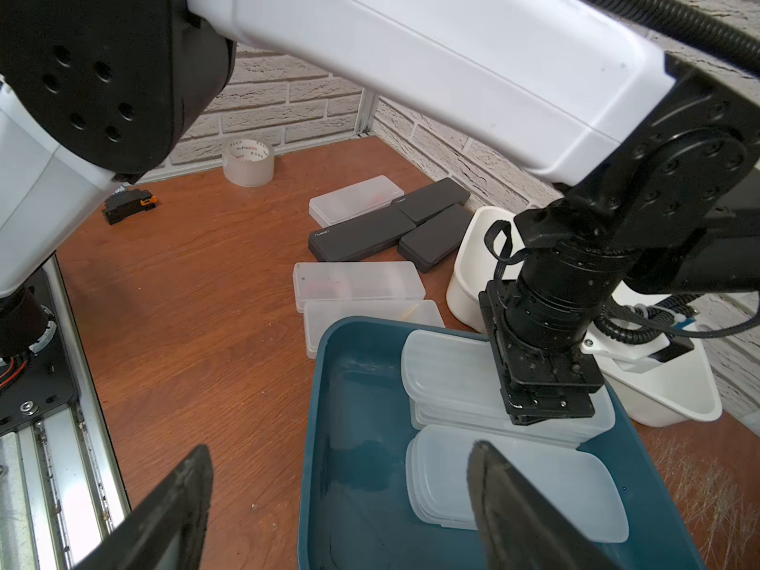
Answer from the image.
Q: Sideways and up-down adjustment to point the claw at the tray at (361, 529)? Answer in m. No need to be exact.
A: 0.01 m right; 0.24 m down.
Q: Along the approach axis only, how far from the fingertips to the tray at (361, 529)? Answer in m. No need to be exact.
A: 0.11 m.
